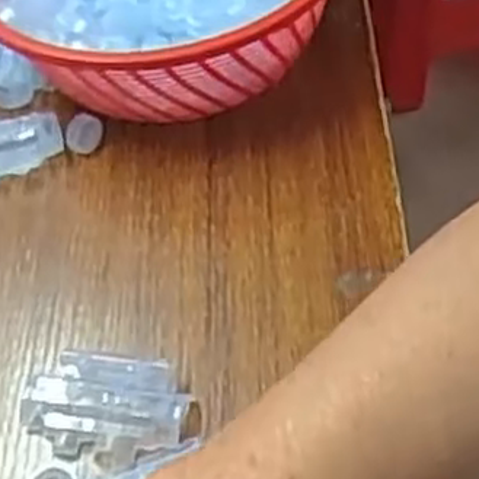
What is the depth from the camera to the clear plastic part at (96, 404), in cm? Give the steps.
Opposite edges: (20, 405), (193, 404)
Actual size across the view ~ 7.3 cm
Apparent size = sqrt((193 - 20)**2 + (405 - 404)**2) = 173 px
Focal length ~ 1010 px
Distance = focal length * actual size / apparent size = 1010 * 7.3 / 173 = 42.6 cm
